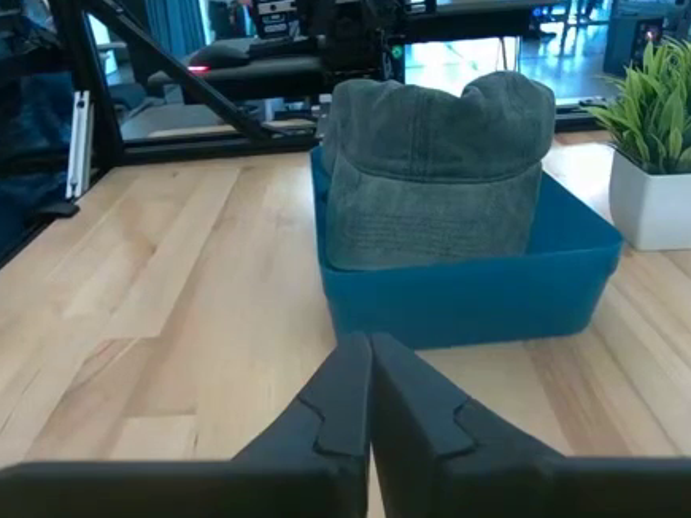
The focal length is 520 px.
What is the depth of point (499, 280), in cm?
30.1
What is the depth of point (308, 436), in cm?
6.3
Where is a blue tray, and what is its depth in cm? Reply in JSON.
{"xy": [525, 296], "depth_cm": 30.9}
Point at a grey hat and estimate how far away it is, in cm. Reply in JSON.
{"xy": [432, 154], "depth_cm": 34.9}
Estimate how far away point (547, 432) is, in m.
0.266
